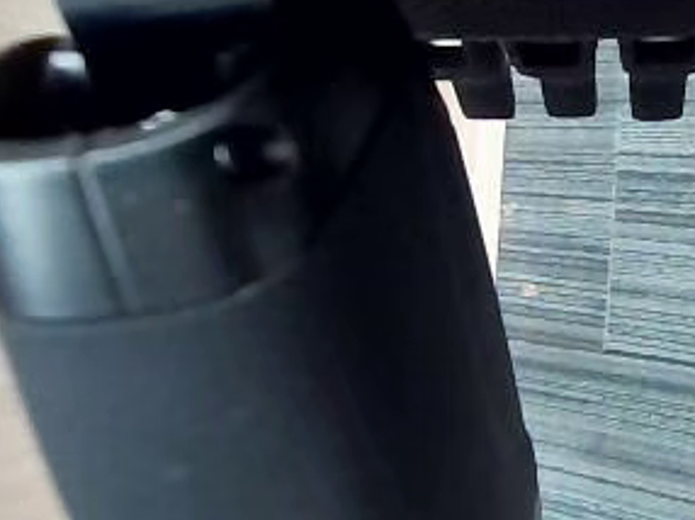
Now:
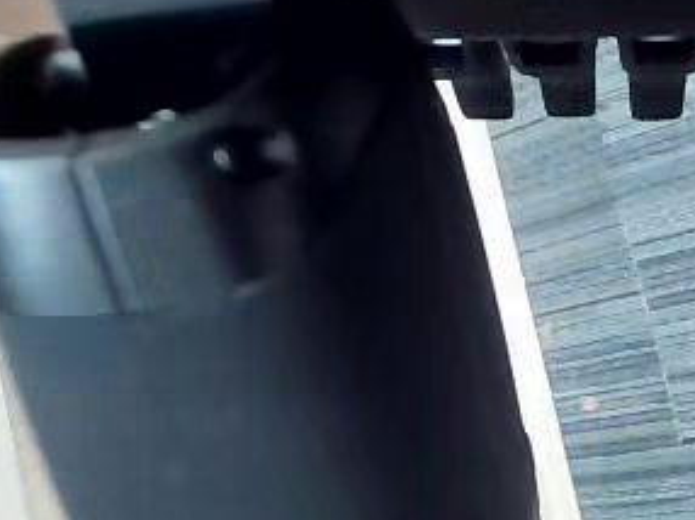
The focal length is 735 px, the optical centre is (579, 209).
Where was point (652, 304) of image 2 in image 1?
[619, 216]
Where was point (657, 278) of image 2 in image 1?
[631, 192]
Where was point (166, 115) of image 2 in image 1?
on the gripper
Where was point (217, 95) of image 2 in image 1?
on the gripper
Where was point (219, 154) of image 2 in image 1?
on the gripper
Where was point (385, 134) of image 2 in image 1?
on the gripper
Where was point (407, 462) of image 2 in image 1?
on the gripper
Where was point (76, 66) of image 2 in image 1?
on the gripper
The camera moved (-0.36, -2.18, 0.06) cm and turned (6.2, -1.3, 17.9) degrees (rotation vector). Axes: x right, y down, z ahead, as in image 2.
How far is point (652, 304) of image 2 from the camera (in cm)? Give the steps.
Match in image 1: (619, 216)
Lens distortion: small
With the camera's turn undone = (619, 216) rotated by (-6.2, 1.3, -17.9) degrees = (648, 279)
Disparity in y = 279 - 304 = -25 px
Pixels from centre = 279 - 209 = 70 px
Depth = (focal length * move down - pixels from centre * move ahead) / disparity = (735 * (-2.18) - 70 * 0.06) / (-25) = (-1602.3 - 4.2) / (-25) = -1606.5 / (-25) = 64.3 cm
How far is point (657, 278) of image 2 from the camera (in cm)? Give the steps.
Match in image 1: (631, 192)
Lens distortion: small
With the camera's turn undone = (631, 192) rotated by (-6.2, 1.3, -17.9) degrees = (652, 253)
Disparity in y = 253 - 278 = -25 px
Pixels from centre = 253 - 209 = 44 px
Depth = (focal length * move down - pixels from centre * move ahead) / disparity = (735 * (-2.18) - 44 * 0.06) / (-25) = (-1602.3 - 2.64) / (-25) = -1604.94 / (-25) = 64.2 cm
